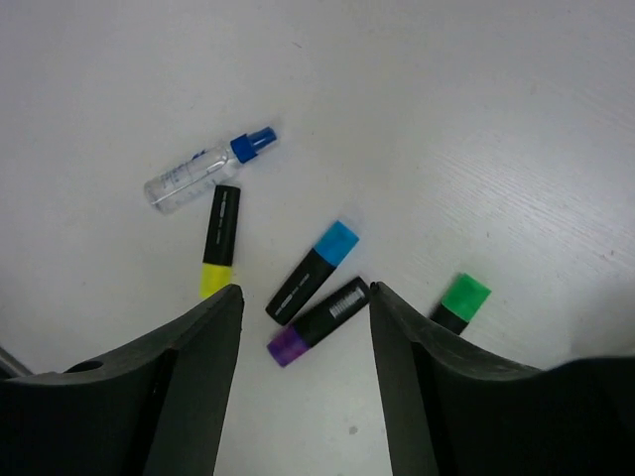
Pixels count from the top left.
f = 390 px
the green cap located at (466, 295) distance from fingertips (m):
0.205
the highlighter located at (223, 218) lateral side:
left
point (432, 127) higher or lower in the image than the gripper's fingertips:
higher
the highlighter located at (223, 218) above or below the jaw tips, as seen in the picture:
above
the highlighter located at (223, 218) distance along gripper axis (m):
0.159
